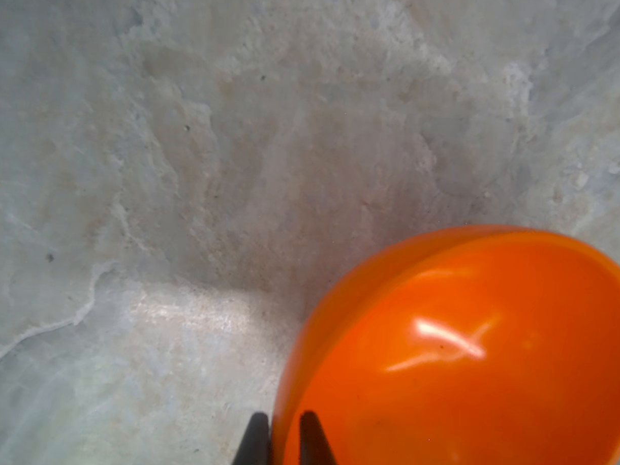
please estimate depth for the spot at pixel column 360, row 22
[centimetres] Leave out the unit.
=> 11.3
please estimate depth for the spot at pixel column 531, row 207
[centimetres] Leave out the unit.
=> 15.1
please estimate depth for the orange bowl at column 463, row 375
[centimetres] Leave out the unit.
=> 14.2
